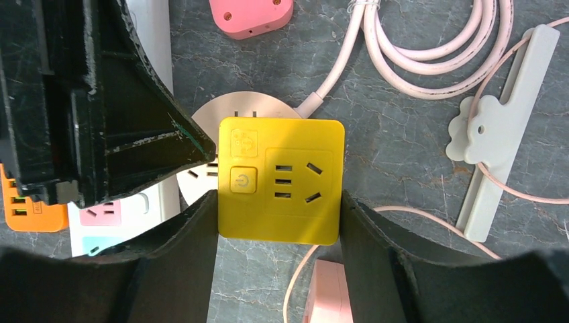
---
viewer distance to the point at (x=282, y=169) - 13.6 centimetres
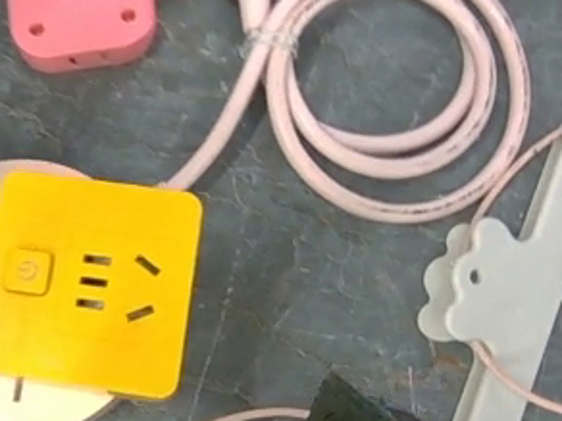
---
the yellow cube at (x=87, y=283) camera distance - 22.7 centimetres
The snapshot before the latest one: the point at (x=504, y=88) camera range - 19.8 centimetres
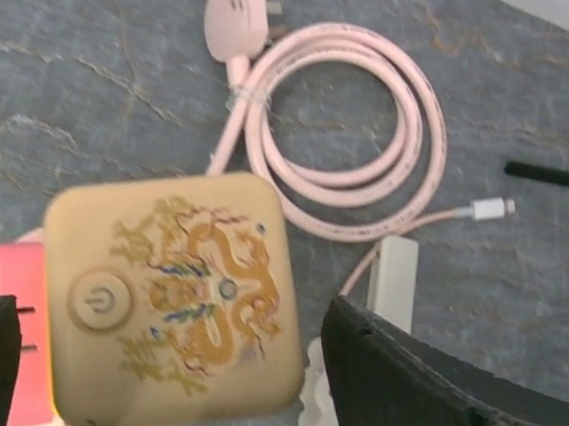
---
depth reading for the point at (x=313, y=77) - 30.6 centimetres
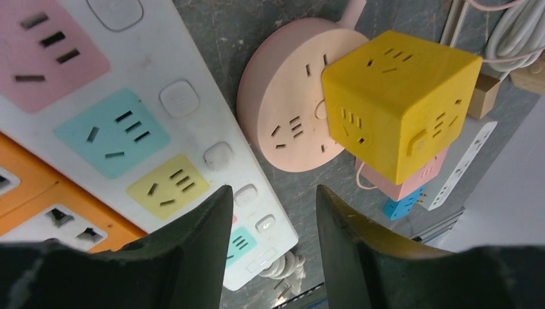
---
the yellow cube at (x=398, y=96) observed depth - 13.2 centimetres
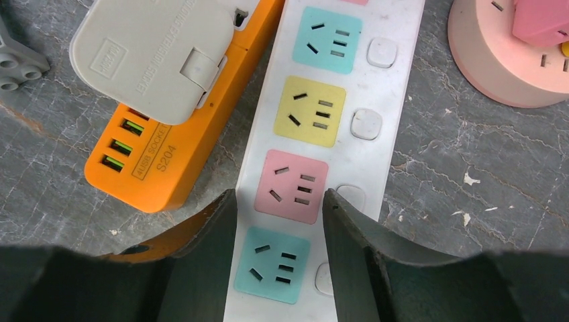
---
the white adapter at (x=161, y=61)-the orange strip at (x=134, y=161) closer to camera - the white adapter
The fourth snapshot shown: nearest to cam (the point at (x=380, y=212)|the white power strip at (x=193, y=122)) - the white power strip at (x=193, y=122)
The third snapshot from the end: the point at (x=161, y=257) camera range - 12.7 centimetres
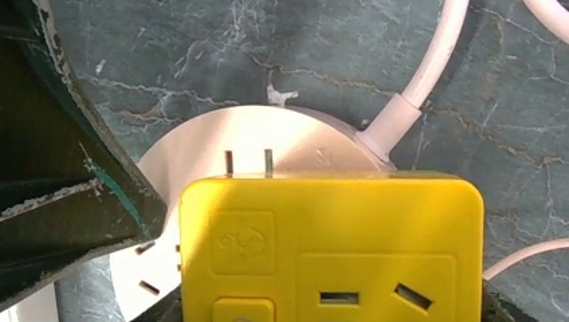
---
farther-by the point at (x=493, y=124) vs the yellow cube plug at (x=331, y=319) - 8.8 centimetres
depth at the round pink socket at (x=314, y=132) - 17.6 centimetres
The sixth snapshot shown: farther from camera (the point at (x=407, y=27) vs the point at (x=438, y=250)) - the point at (x=407, y=27)
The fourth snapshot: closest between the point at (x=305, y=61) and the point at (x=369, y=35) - the point at (x=305, y=61)
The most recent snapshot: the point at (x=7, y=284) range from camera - 13.8 centimetres
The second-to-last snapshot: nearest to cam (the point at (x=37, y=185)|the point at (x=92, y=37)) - the point at (x=92, y=37)
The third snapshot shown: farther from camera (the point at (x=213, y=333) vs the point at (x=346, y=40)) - the point at (x=346, y=40)
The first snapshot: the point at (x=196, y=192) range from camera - 20.4 centimetres
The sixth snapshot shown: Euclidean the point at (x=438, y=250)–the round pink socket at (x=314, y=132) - 7.6 centimetres
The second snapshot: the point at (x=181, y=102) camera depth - 33.7 centimetres
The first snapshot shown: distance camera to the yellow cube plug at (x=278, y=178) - 13.5 centimetres
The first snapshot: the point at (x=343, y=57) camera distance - 19.6 centimetres
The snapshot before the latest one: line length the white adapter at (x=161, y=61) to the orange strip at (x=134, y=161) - 5.6 centimetres
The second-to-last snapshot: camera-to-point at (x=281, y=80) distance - 15.8 centimetres
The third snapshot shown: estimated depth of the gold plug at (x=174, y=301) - 12.5 centimetres
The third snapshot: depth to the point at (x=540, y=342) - 28.8 centimetres
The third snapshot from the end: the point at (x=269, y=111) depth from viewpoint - 16.0 centimetres
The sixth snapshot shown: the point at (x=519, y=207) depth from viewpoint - 20.0 centimetres
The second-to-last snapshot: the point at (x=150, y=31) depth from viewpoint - 12.3 centimetres
